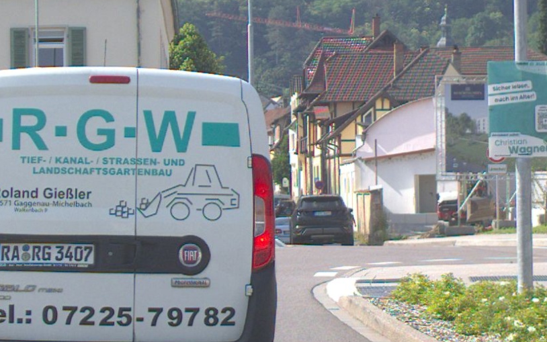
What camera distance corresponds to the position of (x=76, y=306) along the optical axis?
36.0 ft

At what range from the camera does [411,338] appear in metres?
17.4

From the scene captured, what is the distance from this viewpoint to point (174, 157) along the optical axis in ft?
36.3

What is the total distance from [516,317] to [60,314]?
22.0ft

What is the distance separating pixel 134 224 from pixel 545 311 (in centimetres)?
730

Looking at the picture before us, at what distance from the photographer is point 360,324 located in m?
18.5

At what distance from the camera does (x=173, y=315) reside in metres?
11.1

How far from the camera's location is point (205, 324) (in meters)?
11.1

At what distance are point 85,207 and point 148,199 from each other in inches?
11.9

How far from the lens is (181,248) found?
36.0ft

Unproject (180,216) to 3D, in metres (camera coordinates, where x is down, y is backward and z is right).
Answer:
(0.21, -11.05, -0.45)

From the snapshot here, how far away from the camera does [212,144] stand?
1111cm

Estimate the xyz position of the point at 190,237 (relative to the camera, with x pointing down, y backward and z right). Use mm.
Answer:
(316, -11017, -398)

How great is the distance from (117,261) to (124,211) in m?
0.29

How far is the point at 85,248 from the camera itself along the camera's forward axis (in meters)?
11.0

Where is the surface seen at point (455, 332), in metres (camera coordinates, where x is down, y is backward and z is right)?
(1.18, -17.11, 1.35)
